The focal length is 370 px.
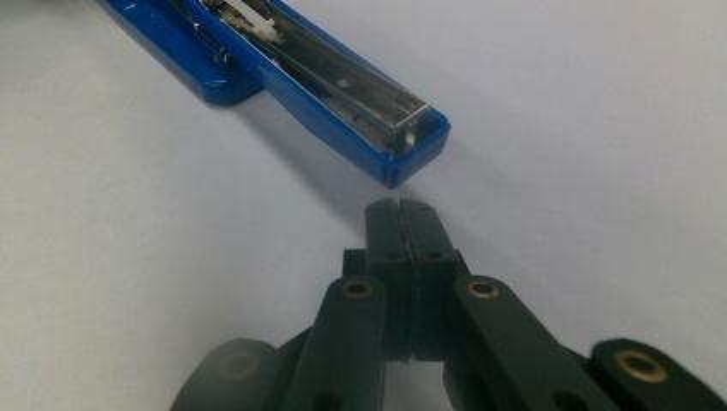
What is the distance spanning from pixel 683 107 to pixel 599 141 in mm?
46

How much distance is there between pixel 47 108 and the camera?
0.485ft

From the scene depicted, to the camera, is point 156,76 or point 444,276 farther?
point 156,76

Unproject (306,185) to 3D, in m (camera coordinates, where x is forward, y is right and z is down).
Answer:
(0.132, -0.020, -0.007)

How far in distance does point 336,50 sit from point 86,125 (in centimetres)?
10.5

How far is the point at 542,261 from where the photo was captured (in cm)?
11.9

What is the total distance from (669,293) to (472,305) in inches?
3.59

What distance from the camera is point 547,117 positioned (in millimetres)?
151

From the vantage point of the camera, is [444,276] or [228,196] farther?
[228,196]

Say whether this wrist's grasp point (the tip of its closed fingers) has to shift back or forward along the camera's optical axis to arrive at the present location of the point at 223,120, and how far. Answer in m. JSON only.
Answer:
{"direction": "forward", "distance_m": 0.034}

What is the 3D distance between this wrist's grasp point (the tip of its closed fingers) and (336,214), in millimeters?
22

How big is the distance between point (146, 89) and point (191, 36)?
0.029 meters

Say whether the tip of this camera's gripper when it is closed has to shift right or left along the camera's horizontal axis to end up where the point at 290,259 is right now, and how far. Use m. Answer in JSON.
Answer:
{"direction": "left", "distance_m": 0.032}

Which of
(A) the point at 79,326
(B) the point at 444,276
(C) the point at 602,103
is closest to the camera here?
(B) the point at 444,276

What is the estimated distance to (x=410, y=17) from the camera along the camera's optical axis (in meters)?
0.184

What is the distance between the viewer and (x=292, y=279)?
0.114m

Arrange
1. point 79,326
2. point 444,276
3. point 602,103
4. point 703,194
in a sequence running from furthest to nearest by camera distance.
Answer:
point 602,103, point 703,194, point 79,326, point 444,276

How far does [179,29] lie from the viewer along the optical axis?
0.156m

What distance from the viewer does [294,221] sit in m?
0.124

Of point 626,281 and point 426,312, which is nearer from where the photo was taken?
point 426,312

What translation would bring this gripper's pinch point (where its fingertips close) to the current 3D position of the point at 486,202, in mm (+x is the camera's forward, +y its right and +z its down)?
(17, 34, -7)

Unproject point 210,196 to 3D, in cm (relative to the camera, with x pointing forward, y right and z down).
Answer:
(12.9, -5.3, -0.3)

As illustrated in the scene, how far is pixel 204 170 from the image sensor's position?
134 millimetres

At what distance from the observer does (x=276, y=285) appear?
0.113 meters

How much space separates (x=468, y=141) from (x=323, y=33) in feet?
0.217

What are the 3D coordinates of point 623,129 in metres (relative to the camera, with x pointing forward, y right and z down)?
(0.149, 0.105, -0.030)
